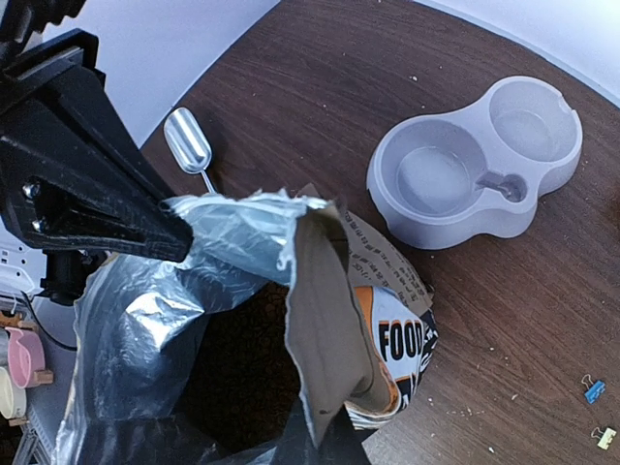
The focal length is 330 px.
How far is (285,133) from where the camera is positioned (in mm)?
469

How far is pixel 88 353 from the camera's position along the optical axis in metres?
0.112

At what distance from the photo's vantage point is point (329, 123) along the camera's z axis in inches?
17.82

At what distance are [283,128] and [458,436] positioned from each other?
0.474 m

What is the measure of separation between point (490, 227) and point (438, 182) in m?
0.084

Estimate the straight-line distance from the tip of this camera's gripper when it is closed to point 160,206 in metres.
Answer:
0.085

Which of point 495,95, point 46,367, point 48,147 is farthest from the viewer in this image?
point 46,367

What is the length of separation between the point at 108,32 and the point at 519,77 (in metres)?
0.639

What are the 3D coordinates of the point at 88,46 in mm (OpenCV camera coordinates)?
(-101, -83, 107)

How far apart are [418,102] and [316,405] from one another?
44.3cm

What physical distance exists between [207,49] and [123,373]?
2.158ft

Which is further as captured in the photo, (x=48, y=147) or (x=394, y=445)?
(x=394, y=445)

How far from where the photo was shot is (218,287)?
0.153 m

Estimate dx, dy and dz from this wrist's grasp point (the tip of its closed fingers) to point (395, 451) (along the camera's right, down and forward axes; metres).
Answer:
(0.092, 0.202, 0.221)

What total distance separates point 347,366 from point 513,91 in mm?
428

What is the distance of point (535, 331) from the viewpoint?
30.7cm

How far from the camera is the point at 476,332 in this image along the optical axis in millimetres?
328

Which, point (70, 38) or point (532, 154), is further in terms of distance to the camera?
point (532, 154)

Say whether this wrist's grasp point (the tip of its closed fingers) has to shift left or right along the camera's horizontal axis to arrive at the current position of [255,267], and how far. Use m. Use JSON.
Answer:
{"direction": "left", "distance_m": 0.026}

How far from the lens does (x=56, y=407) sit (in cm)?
45.7

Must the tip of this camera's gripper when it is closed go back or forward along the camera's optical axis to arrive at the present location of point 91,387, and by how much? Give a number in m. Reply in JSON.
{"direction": "forward", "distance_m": 0.020}

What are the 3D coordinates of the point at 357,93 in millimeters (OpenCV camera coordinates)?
(64, -202, 455)

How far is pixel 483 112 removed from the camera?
341 mm

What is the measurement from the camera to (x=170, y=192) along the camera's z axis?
11.0cm

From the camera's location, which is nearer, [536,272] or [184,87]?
[536,272]

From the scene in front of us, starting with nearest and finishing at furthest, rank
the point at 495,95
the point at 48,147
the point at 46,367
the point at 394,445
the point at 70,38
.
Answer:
the point at 48,147
the point at 70,38
the point at 394,445
the point at 495,95
the point at 46,367

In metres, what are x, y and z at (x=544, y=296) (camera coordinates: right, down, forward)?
(0.268, 0.078, 0.314)
